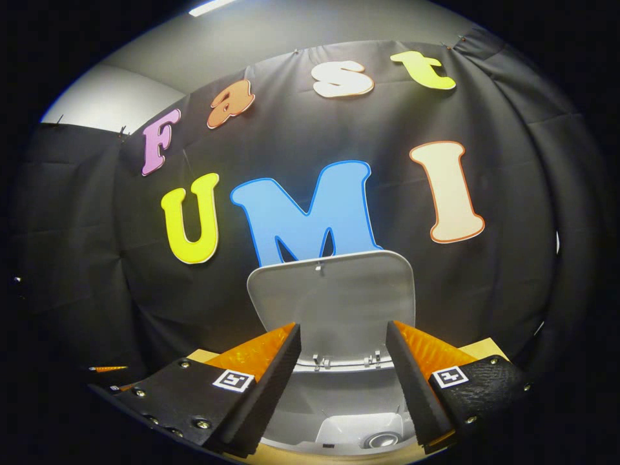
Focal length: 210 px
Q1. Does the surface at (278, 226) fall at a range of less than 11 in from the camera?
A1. no

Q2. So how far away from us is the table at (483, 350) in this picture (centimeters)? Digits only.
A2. 35.6

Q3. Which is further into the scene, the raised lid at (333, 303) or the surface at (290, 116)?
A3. surface at (290, 116)

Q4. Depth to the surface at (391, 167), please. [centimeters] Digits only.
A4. 44.1

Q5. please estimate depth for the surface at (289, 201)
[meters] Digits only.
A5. 0.480

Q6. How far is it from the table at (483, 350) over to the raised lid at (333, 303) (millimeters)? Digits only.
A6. 592

